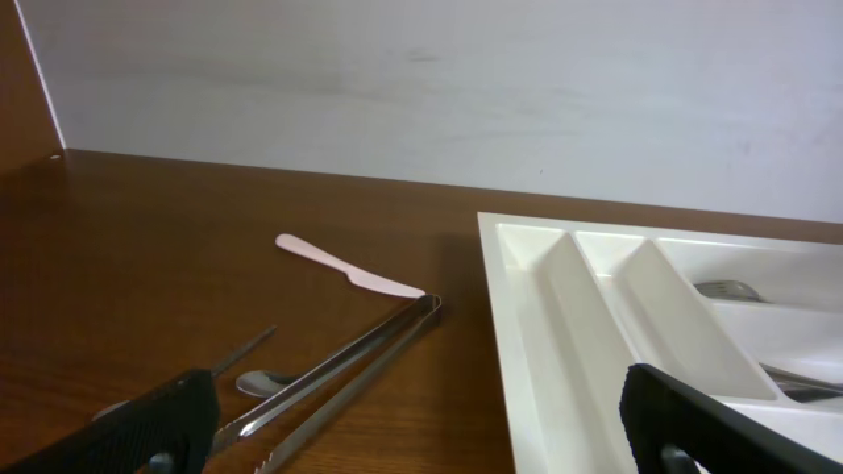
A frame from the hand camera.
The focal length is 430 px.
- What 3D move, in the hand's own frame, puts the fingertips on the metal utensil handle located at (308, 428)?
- Left: 0.071 m, down: 0.151 m and forward: 0.115 m
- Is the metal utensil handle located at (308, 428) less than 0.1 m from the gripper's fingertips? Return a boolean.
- False
